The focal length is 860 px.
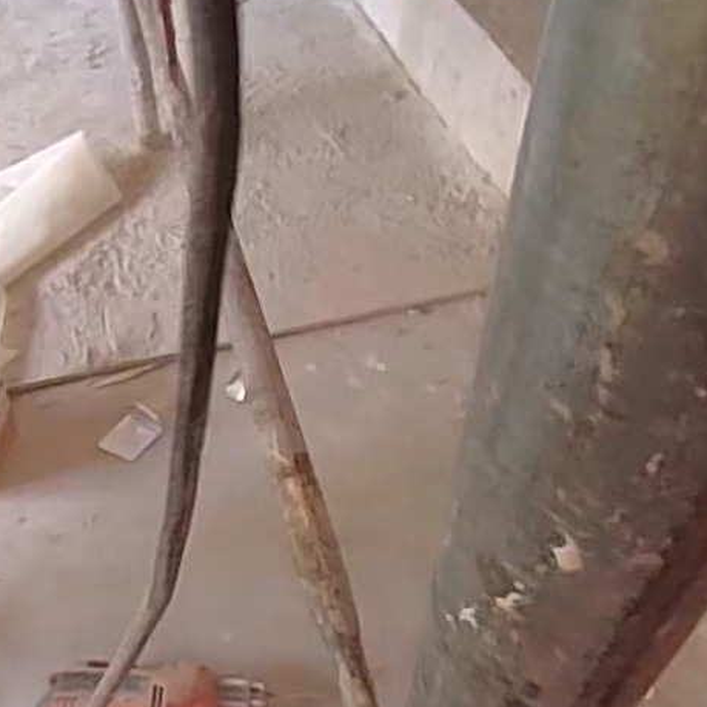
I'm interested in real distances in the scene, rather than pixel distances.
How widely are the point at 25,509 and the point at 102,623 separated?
15.7 centimetres

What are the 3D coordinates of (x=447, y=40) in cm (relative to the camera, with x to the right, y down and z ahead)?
(15.4, -51.7, 141.2)

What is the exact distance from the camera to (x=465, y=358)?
43.71 inches

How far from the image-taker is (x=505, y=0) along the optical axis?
134.7 cm

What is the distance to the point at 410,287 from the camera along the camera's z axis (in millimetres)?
1243

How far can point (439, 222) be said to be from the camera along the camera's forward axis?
1.320 meters

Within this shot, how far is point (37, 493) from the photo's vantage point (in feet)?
3.184

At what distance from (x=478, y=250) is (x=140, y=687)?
0.749 m

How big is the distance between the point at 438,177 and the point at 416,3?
0.348 meters

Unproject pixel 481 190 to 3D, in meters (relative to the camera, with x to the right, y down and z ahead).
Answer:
(0.195, -0.255, 1.349)

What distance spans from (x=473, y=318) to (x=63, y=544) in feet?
1.889

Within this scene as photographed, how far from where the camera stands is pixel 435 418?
1.126 meters

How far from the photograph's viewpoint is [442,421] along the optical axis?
3.696 feet

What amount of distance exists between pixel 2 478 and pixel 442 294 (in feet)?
2.057

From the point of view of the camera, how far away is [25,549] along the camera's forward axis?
939mm

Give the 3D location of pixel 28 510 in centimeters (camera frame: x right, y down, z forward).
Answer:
(-36.9, 17.7, 96.3)

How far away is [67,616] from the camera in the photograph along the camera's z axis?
911 mm
